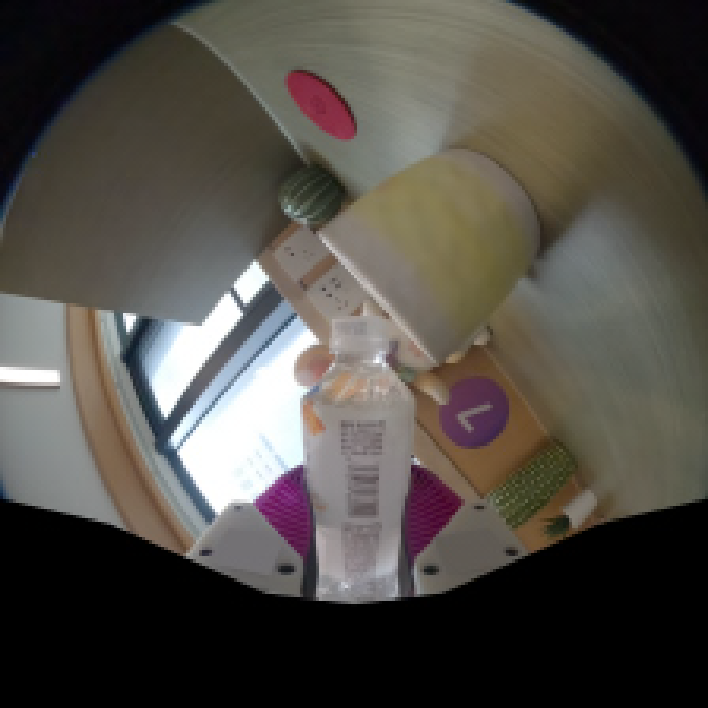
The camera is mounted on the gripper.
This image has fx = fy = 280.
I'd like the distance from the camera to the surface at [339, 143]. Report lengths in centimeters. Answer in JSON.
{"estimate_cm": 21.1}
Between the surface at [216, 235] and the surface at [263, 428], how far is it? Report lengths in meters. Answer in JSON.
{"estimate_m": 1.043}
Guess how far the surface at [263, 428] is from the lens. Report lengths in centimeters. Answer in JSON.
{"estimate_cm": 125.0}
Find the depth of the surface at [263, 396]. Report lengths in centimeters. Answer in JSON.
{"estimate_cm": 126.3}
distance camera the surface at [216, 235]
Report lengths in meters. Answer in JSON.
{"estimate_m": 0.393}
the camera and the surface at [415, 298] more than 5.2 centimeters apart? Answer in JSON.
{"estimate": true}
